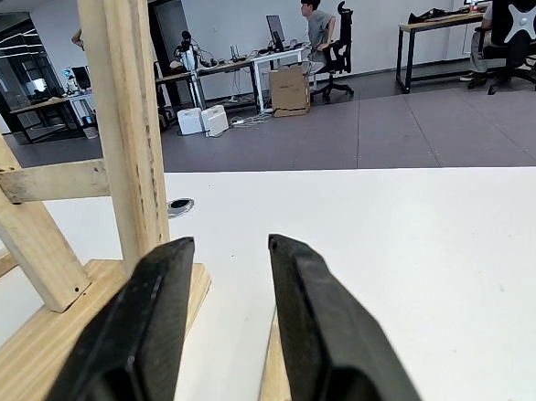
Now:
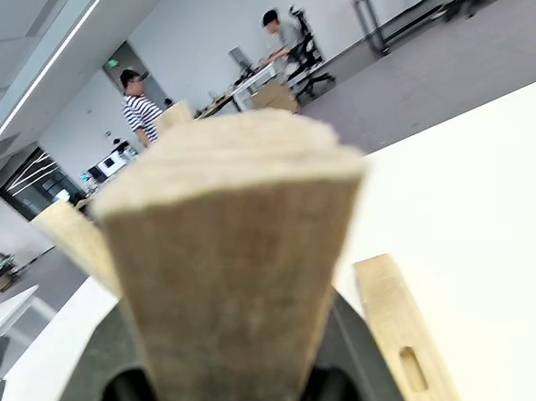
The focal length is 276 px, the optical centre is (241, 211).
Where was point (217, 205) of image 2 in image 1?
moved
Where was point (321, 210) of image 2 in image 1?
moved
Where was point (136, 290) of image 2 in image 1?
on the gripper
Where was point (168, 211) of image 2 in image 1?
moved
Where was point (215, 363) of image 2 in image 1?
out of view
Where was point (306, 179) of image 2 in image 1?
out of view
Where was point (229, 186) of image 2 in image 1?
out of view
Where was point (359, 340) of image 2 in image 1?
on the gripper
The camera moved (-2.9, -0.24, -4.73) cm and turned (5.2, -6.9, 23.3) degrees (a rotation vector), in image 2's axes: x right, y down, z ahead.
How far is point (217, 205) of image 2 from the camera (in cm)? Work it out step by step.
Same point in image 1: it moved, so can't triangulate
Depth by eye ≈ 3.5 cm
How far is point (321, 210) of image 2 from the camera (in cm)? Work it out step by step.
Same point in image 1: it moved, so can't triangulate
Depth by eye ≈ 3.6 cm
